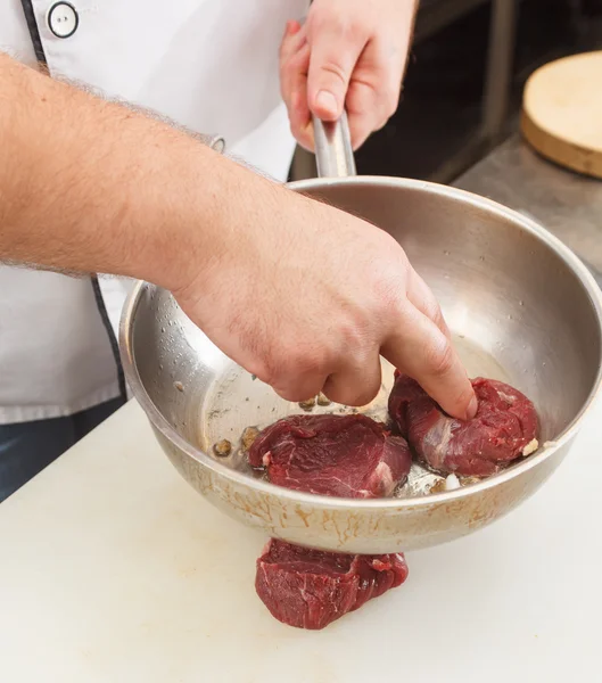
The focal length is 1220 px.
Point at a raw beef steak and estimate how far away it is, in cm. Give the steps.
Position in the image: (332, 455)
Opposite edges: (250, 447), (411, 463)
Apparent span = sqrt((411 - 250)**2 + (463 - 447)**2) = 162 px
Actual span ~ 9.2 cm
Distance from the camera = focal length * actual span / apparent span = 1220 * 9.2 / 162 = 69.3 cm
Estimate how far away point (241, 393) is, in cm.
78.0
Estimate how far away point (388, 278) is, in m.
0.626
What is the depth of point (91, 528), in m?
0.727
